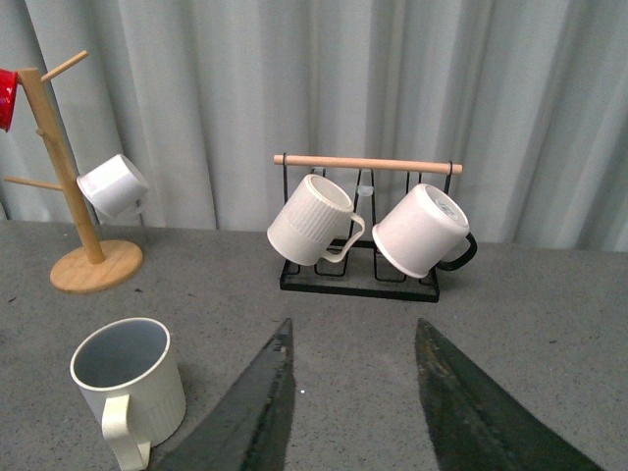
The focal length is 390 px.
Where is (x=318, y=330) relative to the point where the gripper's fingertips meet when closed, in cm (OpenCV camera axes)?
(-0.3, 9.1, 39.4)

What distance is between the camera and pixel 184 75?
0.573 meters

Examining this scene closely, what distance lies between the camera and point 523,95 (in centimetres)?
56.5

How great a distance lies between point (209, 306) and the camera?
53.4 cm

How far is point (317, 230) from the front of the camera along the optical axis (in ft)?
1.608

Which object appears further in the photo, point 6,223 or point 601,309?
point 6,223

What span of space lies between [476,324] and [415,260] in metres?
0.124

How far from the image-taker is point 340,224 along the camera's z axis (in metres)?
0.498

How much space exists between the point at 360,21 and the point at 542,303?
1.511 ft

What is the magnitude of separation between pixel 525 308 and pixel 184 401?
44.7 centimetres

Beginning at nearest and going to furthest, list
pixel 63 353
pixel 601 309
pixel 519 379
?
1. pixel 519 379
2. pixel 63 353
3. pixel 601 309

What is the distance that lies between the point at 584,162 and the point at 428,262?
1.108ft

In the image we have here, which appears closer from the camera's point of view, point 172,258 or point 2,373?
point 2,373

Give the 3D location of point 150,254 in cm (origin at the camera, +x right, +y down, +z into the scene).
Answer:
(-27.2, 2.4, 64.4)

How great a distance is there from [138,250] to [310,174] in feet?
1.020

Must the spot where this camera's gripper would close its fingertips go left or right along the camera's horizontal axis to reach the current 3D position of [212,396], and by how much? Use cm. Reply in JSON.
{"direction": "left", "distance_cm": 11.5}

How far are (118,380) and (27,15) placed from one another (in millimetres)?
532

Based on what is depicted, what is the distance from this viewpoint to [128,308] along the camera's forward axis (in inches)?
20.89

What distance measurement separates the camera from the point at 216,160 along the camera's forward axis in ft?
2.174

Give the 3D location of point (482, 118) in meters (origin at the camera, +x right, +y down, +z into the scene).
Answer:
(0.265, -0.193, 0.615)

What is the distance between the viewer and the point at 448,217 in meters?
0.452

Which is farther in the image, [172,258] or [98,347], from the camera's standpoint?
[172,258]

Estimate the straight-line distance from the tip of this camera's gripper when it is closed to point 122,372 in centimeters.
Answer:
35.7

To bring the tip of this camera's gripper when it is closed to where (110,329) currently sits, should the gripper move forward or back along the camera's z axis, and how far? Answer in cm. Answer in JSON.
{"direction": "forward", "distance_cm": 26.4}

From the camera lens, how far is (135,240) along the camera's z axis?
0.681 meters

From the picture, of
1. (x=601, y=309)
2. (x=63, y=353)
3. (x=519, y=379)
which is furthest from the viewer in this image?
(x=601, y=309)

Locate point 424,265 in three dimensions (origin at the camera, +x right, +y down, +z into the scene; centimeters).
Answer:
(13.5, 3.1, 48.3)
